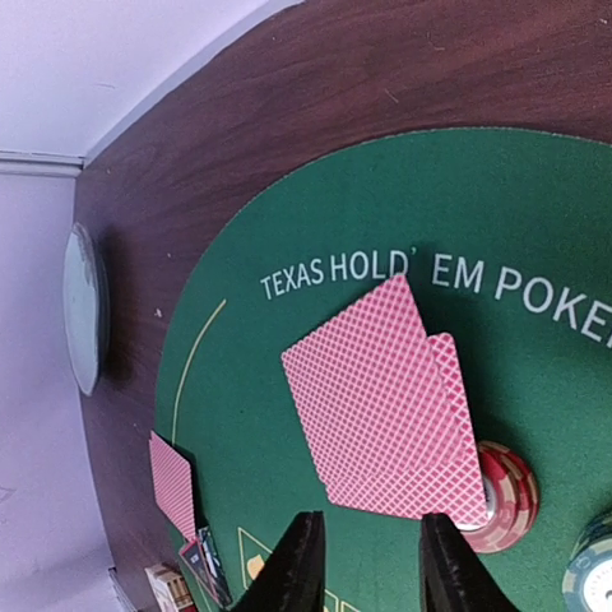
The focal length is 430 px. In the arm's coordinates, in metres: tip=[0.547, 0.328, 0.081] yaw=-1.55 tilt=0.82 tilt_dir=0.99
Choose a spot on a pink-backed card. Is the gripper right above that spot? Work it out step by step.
Pink-backed card: pixel (170, 466)
Where the gripper would land: (468, 475)
Offset right in the image ≈ -0.255 m
Offset up in the image ≈ -0.069 m, after correcting for the viewing angle (in raw pixels, the point is above the landing spot)
Image right, in the arm's axes = (cos(yaw), sin(yaw)) = (cos(-1.55), sin(-1.55)) = (0.021, -1.000)
Image up, in the arm's axes = (-sin(yaw), cos(yaw)) = (1.000, 0.021)
Move = offset right × image right + offset up × image up = -0.255 × (0.021, -1.000) + (-0.069) × (1.000, 0.021) = (-0.074, 0.254) m
New position = tip + move = (0.547, 0.328) + (-0.074, 0.254) = (0.473, 0.582) m
Distance to move = √((-0.074)² + 0.254²) = 0.265 m
Lined up (within 0.02 m)? 0.265 ≥ 0.02, so no
